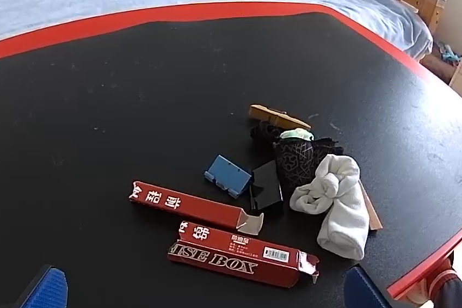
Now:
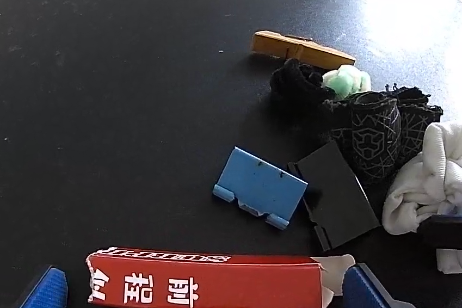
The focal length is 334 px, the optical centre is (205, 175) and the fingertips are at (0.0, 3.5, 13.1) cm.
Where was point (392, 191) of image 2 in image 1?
[298, 187]
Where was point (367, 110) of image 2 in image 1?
[287, 143]
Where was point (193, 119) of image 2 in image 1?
[206, 143]
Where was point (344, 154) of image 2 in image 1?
[276, 167]
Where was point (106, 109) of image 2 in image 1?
[162, 128]
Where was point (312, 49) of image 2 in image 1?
[282, 118]
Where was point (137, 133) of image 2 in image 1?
[175, 142]
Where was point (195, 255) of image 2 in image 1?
[184, 192]
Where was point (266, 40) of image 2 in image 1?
[257, 110]
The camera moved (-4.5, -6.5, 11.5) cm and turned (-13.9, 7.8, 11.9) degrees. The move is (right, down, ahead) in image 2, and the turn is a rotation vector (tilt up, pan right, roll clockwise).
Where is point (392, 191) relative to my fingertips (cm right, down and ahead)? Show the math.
Match in image 1: (298, 187)
Lens distortion: too large to triangulate
Estimated depth ≈ 11.6 cm
Right of the camera ≈ 7.3 cm
Down from the camera ≈ 0.6 cm
From the fingertips = (right, down, depth) - fingertips = (7.3, 0.6, 11.6) - (0.0, 3.5, 13.1) = (7.3, -2.9, -1.5) cm
Between the fingers? no
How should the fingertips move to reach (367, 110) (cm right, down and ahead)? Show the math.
Match in image 1: (287, 143)
Lens distortion: too large to triangulate
Estimated depth ≈ 12.0 cm
Right of the camera ≈ 6.4 cm
Down from the camera ≈ -2.6 cm
From the fingertips = (right, down, depth) - fingertips = (6.4, -2.6, 12.0) - (0.0, 3.5, 13.1) = (6.4, -6.1, -1.1) cm
Between the fingers? no
